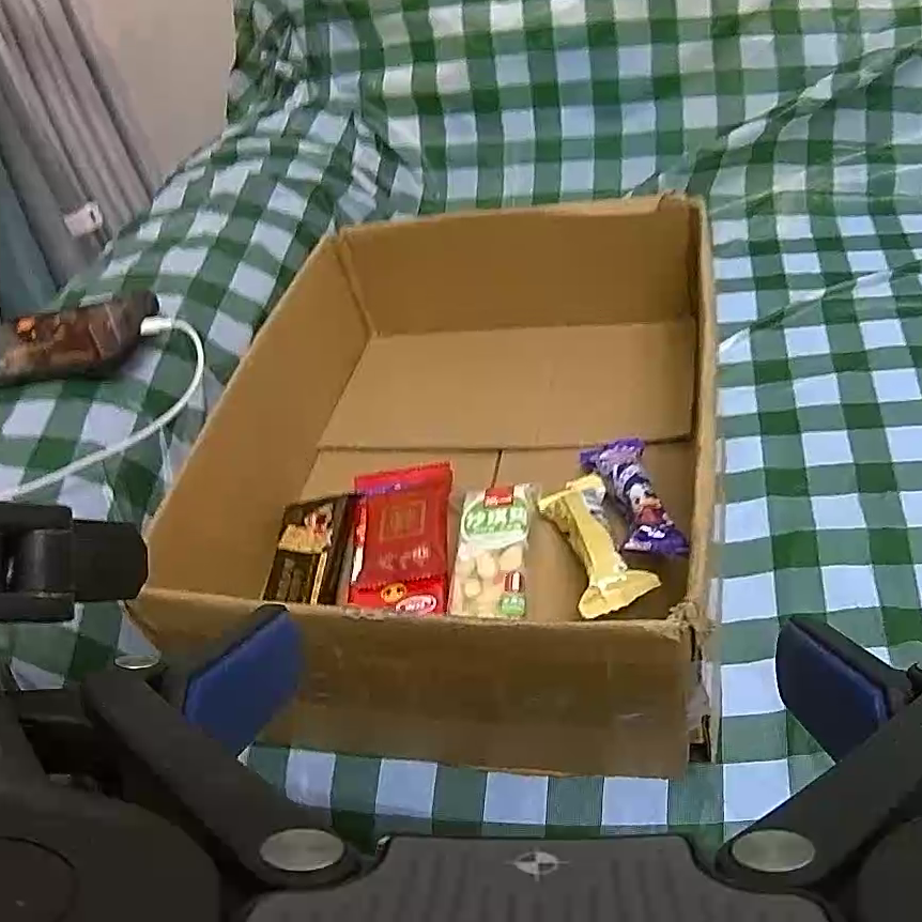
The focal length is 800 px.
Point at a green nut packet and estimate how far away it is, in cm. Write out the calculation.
Pixel: (491, 551)
Edges: (457, 547), (527, 553)
Size in the image = sqrt((527 - 457)**2 + (553 - 547)**2) = 70 px
Physical size ~ 3.8 cm
Depth = focal length * physical size / size in the image = 800 * 3.8 / 70 = 43.4 cm
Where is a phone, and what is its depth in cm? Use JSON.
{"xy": [59, 342], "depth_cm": 46.6}
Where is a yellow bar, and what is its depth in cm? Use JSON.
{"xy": [595, 551], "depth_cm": 39.1}
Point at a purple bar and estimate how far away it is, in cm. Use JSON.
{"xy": [638, 498], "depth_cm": 41.9}
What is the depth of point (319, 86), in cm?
75.1
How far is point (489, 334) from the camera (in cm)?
61.3
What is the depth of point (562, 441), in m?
0.514
